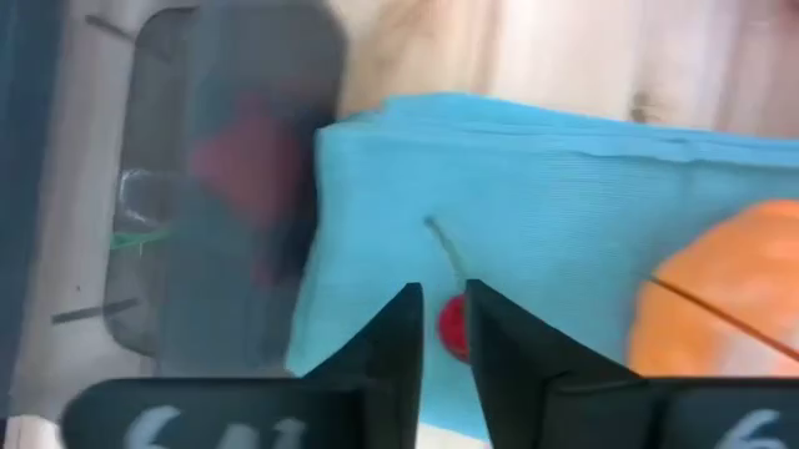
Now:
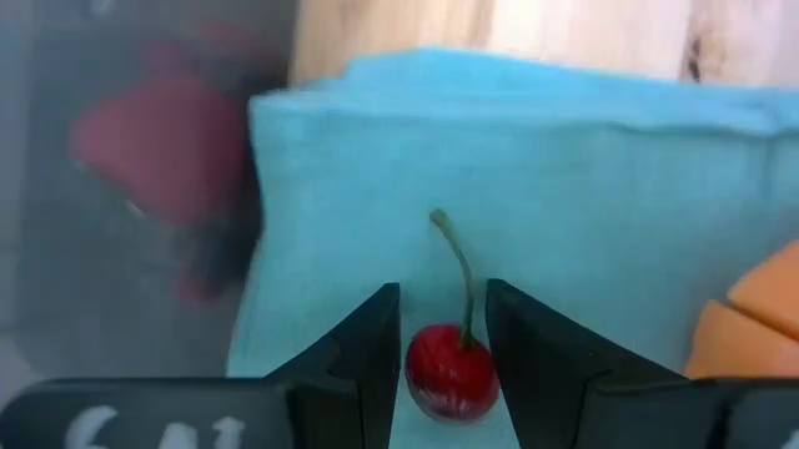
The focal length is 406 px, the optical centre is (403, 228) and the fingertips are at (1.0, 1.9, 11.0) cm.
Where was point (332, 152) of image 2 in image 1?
[373, 168]
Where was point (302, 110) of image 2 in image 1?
[354, 136]
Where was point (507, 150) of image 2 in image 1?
[501, 169]
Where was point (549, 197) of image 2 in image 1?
[530, 204]
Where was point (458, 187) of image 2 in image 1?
[464, 195]
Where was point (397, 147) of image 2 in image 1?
[421, 166]
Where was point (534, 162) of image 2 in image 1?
[520, 179]
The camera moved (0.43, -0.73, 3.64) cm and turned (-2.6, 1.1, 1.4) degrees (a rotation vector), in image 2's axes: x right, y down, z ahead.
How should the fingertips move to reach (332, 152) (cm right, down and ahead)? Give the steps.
In image 1: (373, 168)
Lens distortion: small
Corrected for the turn = (373, 168) rotated by (2.6, -1.1, -1.4) degrees = (363, 150)
Parallax in x = 363 − 332 = 31 px
Pixels from centre = 363 − 403 = -40 px
Depth = (focal length × move right − pixels from centre × move ahead) / parallax = (406 × 0.43 − (-40) × 3.64) / 31 = (174.58 − (-145.6)) / 31 = 320.18 / 31 = 10.3 cm
Right of the camera = (x − centre x) × depth / focal length = (332 − 403) × 10.3 / 406 = -1.8 cm
Down from the camera = (y − centre y) × depth / focal length = (152 − 228) × 10.3 / 406 = -1.9 cm
From the fingertips = (right, down, depth) − fingertips = (-1.8, -1.9, 10.3) − (1.0, 1.9, 11.0) = (-2.8, -3.8, -0.7) cm
Would closing now pinch that exact spot? no
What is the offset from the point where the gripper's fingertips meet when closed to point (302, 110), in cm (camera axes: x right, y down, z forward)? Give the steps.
In image 1: (354, 136)
Lens distortion: small
Corrected for the turn = (354, 136) rotated by (2.6, -1.1, -1.4) degrees = (343, 117)
Parallax in x = 343 − 302 = 41 px
Pixels from centre = 343 − 403 = -60 px
Depth = (focal length × move right − pixels from centre × move ahead) / parallax = (406 × 0.43 − (-60) × 3.64) / 41 = (174.58 − (-218.4)) / 41 = 392.98 / 41 = 9.6 cm
Right of the camera = (x − centre x) × depth / focal length = (302 − 403) × 9.6 / 406 = -2.4 cm
Down from the camera = (y − centre y) × depth / focal length = (110 − 228) × 9.6 / 406 = -2.8 cm
From the fingertips = (right, down, depth) − fingertips = (-2.4, -2.8, 9.6) − (1.0, 1.9, 11.0) = (-3.4, -4.7, -1.4) cm
Would closing now pinch that exact spot? no
